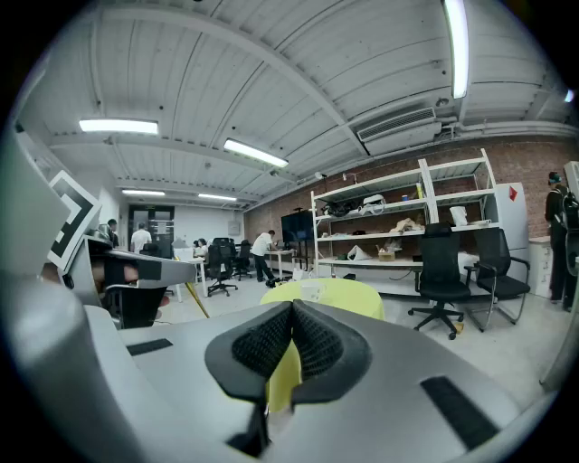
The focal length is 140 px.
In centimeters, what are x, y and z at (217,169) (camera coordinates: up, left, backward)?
(185.0, 214.6, -349.3)

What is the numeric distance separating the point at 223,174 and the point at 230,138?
219.5 centimetres

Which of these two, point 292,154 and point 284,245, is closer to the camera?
point 292,154

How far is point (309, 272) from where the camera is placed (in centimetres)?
257.0

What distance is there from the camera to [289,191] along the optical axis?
4.618 metres

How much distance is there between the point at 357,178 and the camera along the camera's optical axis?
300.7 centimetres

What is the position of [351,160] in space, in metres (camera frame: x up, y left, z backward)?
(1.785, -1.459, -2.982)

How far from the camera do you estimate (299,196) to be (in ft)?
14.480

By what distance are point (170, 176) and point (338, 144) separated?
194.18 inches

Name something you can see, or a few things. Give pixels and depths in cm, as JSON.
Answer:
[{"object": "table", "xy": [332, 296], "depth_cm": 73.5}]

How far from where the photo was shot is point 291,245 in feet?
14.778

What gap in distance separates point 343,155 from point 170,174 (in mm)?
5081

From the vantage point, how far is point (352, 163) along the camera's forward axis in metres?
2.933

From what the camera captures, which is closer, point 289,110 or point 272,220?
point 289,110

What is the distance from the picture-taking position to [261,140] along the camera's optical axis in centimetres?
256.5

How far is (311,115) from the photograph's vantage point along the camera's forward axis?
1956mm

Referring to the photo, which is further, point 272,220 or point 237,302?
point 272,220

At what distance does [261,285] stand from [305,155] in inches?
142.15
